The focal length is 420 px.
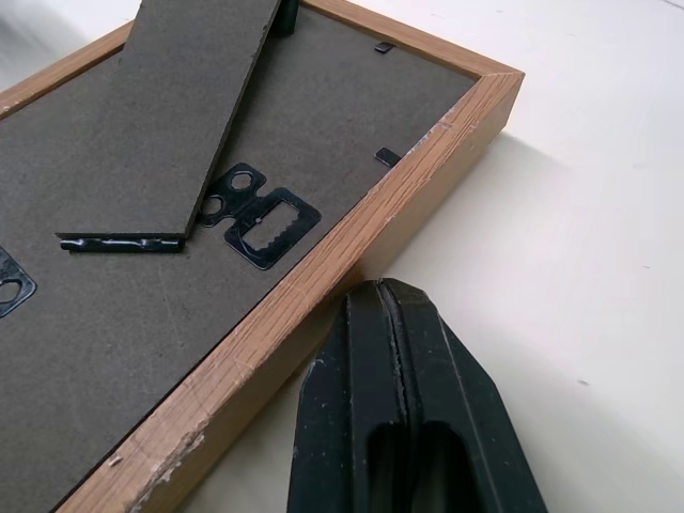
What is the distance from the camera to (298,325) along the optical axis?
0.082 metres

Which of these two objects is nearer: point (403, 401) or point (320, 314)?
point (403, 401)

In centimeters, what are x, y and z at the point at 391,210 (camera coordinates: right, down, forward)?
(1.2, -1.0, 9.6)

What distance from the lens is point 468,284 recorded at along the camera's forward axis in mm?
113

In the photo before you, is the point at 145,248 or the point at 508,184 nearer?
the point at 145,248

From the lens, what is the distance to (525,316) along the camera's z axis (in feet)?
0.349

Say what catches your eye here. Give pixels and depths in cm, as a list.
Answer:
- fold-out stand (198, 119): 11.4 cm

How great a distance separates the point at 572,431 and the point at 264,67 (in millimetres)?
129

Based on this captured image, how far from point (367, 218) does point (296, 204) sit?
0.059 feet

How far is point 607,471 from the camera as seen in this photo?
0.087 m

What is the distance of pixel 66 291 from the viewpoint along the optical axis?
9.3 cm

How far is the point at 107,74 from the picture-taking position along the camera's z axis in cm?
13.6

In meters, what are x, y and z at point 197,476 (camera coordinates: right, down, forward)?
(-0.027, 0.043, 0.081)

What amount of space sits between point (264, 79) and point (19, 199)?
0.244 feet

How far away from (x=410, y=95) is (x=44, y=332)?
10.8 cm

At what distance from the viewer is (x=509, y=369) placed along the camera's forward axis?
3.91 inches

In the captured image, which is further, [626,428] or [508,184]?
[508,184]

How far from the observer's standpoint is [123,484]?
67 millimetres
